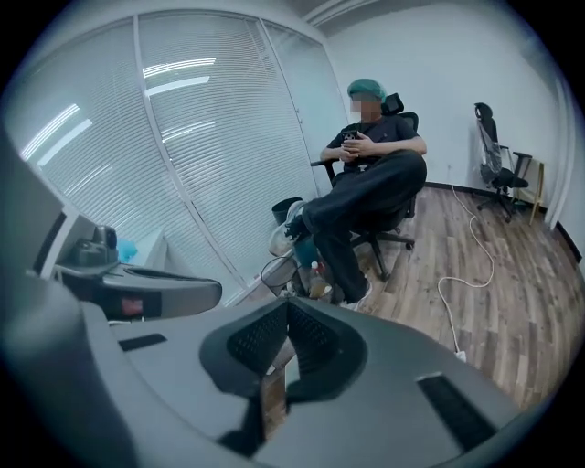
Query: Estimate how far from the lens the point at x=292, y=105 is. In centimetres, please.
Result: 96.0 cm.
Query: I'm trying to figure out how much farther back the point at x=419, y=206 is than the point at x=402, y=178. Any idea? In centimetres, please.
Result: 91.7 cm.
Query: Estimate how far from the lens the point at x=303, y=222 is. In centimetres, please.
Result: 54.9 cm.
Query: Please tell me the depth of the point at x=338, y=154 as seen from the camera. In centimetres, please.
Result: 76.5 cm.
